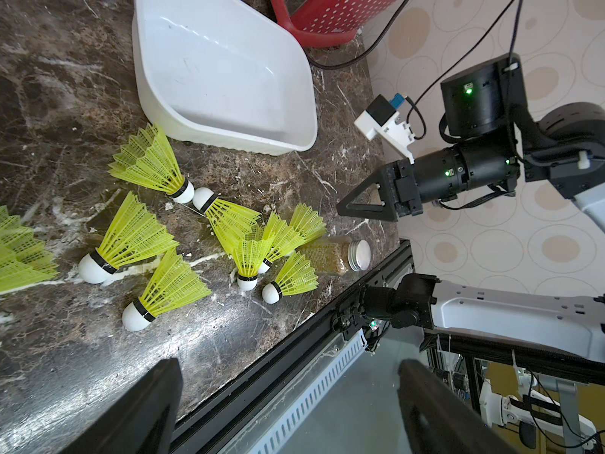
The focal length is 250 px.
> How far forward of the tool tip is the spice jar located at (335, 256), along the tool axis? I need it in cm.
24.9
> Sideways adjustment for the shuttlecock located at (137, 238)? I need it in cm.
left 13.4
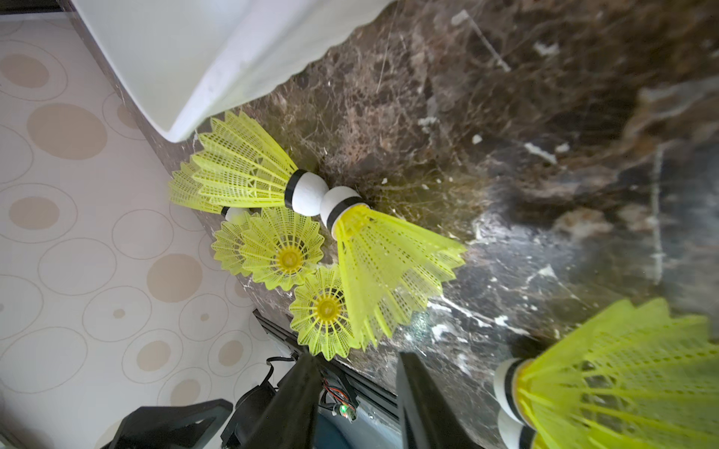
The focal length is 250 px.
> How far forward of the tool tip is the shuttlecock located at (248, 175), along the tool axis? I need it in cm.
8.8
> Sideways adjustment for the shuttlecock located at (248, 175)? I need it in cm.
left 6.9
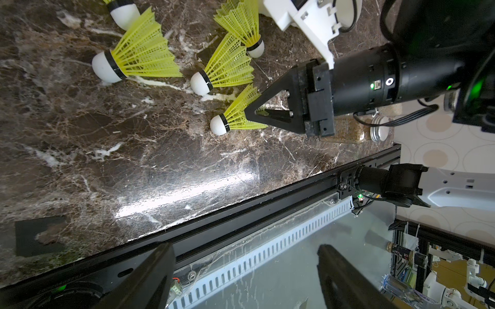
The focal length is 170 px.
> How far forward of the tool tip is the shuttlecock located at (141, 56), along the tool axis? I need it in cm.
12.9
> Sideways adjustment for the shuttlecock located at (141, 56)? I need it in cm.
left 10.1
